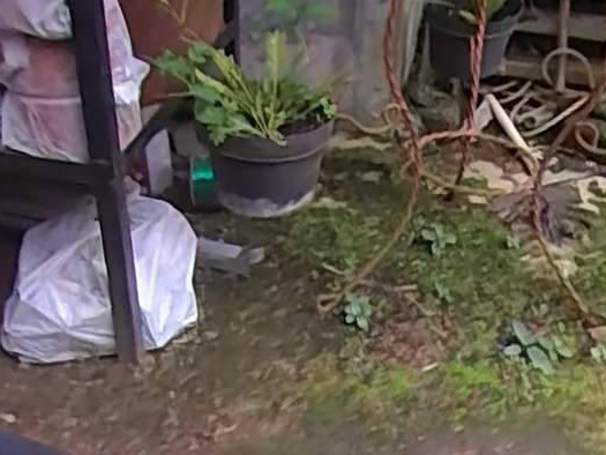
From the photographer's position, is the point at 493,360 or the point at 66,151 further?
the point at 493,360

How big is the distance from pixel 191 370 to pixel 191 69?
448mm

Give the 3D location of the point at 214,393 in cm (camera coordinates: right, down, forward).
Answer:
(-12.4, 23.1, 112.1)

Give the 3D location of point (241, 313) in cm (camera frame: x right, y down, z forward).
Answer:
(-9.7, 13.6, 127.0)

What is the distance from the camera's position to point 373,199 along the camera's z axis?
5.240ft

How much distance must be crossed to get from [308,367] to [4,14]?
622 millimetres

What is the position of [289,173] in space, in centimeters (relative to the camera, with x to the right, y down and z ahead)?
(-1.7, -6.6, 99.6)

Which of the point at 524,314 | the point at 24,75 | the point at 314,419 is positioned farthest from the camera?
the point at 524,314

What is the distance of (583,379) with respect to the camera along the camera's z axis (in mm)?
1154

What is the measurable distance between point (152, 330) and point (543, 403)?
22.15 inches

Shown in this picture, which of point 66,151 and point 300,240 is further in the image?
point 300,240

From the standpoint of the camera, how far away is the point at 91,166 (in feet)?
3.309

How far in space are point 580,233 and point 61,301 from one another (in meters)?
0.924

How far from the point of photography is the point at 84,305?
3.676ft

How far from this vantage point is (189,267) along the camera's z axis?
4.040 feet

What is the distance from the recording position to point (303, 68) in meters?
0.962

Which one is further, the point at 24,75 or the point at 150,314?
the point at 150,314

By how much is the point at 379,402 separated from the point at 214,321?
298mm

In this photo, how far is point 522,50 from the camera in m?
1.802

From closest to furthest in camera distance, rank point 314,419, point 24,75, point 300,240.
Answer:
1. point 24,75
2. point 314,419
3. point 300,240

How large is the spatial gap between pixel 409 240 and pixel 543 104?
0.651m

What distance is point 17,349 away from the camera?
1167mm

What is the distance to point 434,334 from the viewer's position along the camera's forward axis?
1.228 meters
